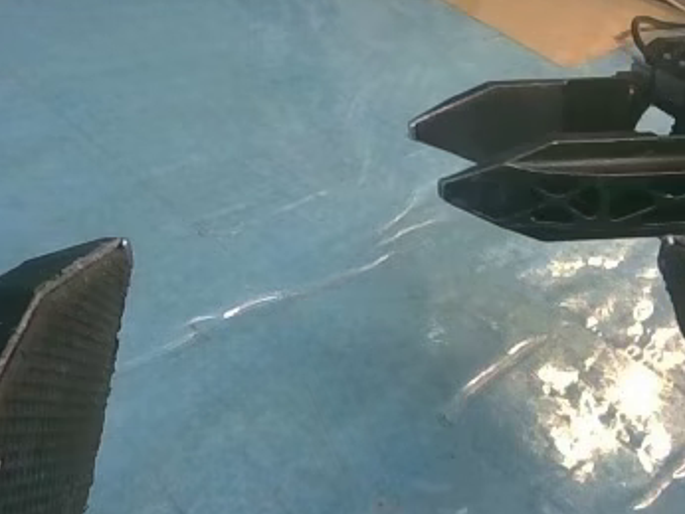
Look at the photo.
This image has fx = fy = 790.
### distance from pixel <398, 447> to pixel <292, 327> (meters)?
approximately 0.051 meters

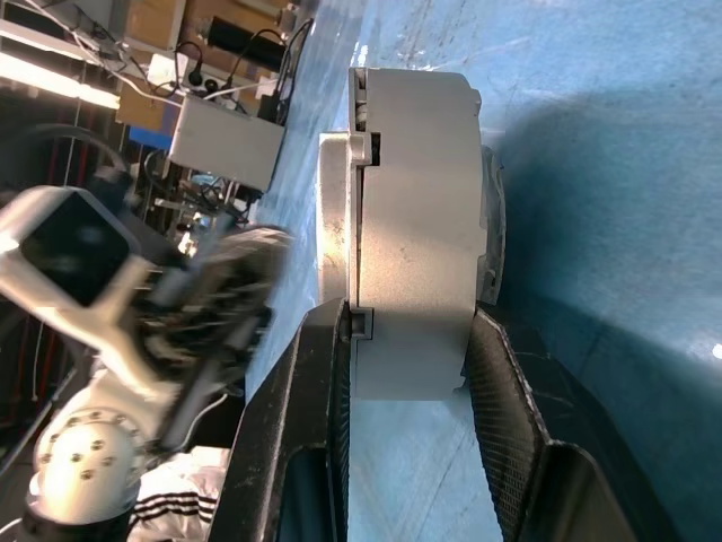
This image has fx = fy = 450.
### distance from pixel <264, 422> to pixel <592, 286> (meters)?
approximately 0.077 meters

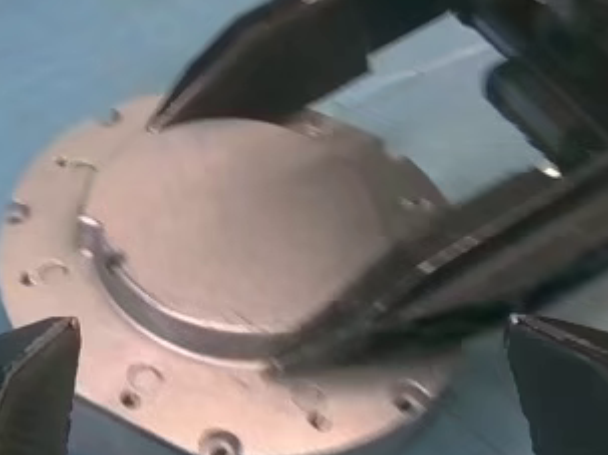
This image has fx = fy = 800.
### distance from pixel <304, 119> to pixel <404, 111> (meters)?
approximately 0.098 meters

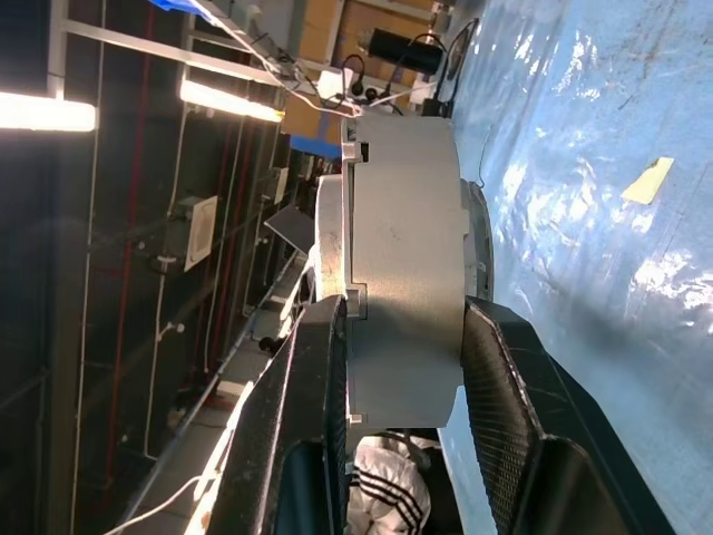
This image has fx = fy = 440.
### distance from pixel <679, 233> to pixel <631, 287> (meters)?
approximately 0.032 meters

